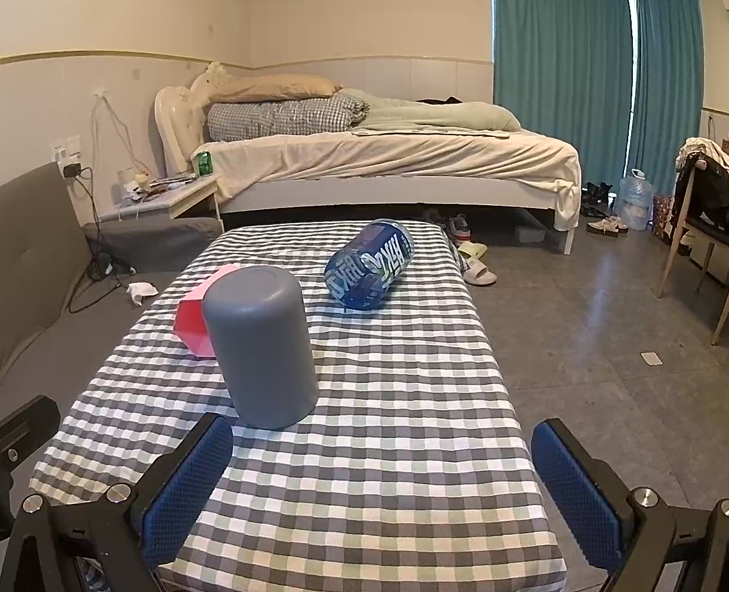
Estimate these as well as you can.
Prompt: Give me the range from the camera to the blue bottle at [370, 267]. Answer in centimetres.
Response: 34.9 centimetres from the camera.

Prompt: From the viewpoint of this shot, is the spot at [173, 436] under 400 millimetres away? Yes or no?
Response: Yes.

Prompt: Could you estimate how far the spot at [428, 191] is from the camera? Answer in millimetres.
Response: 1632 millimetres from the camera.

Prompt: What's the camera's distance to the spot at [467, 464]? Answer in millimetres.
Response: About 211 millimetres.

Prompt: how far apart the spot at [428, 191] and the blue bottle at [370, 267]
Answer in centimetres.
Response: Roughly 139.6 centimetres in a straight line.

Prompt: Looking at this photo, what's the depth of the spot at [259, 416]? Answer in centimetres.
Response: I'd estimate 23.8 centimetres.

